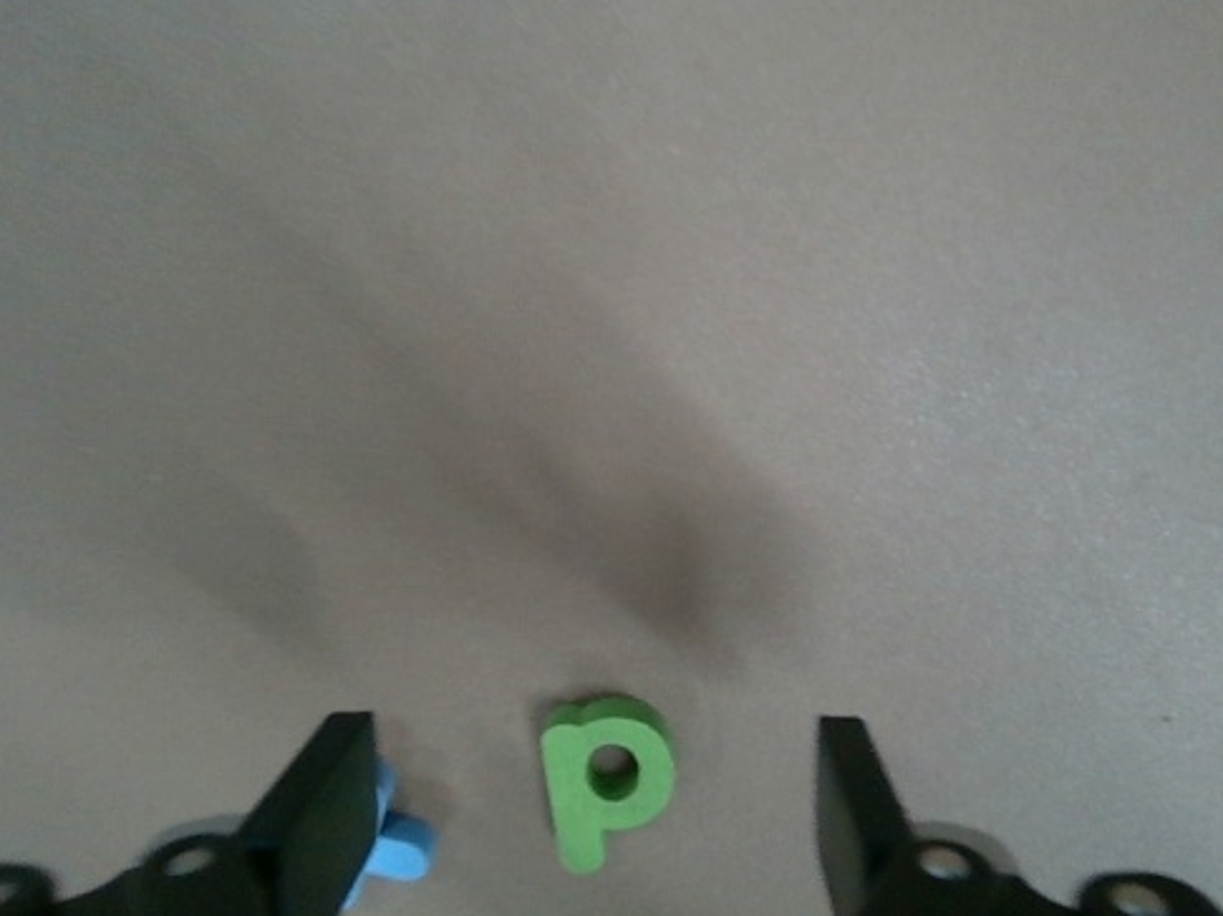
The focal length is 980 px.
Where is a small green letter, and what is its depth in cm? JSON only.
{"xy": [593, 801], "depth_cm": 18.5}
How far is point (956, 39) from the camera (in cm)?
16.2
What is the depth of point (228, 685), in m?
0.185
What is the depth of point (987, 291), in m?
0.171
